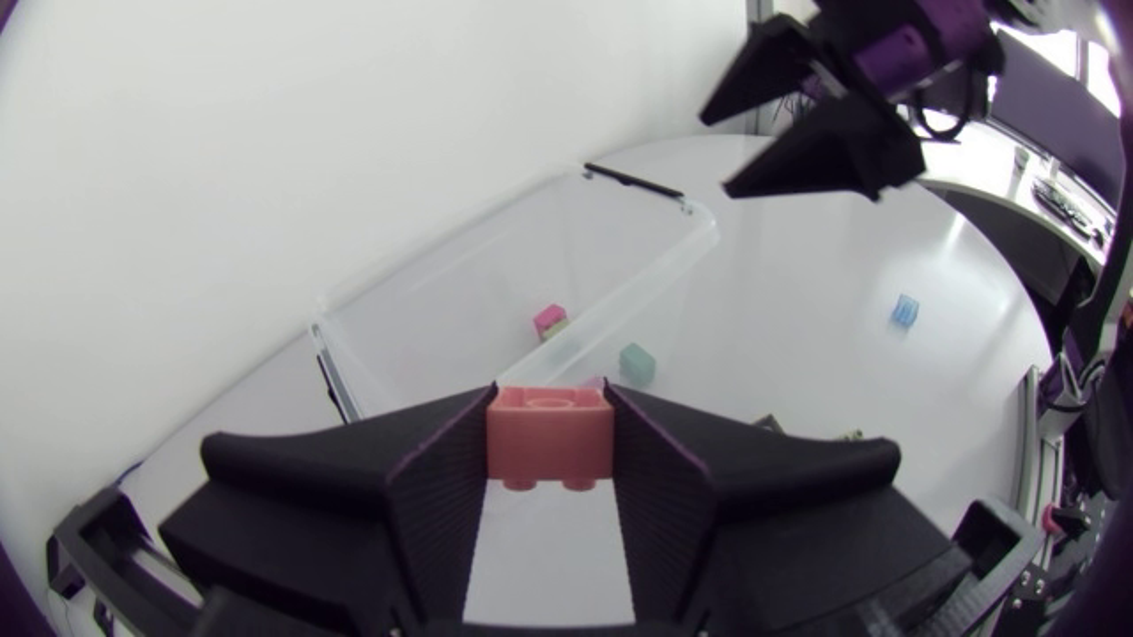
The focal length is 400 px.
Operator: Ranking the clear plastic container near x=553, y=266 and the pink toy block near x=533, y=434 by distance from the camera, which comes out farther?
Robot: the clear plastic container
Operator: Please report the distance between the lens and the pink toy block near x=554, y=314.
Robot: around 17.1 in
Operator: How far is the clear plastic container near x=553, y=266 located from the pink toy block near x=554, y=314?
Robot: around 2.0 in
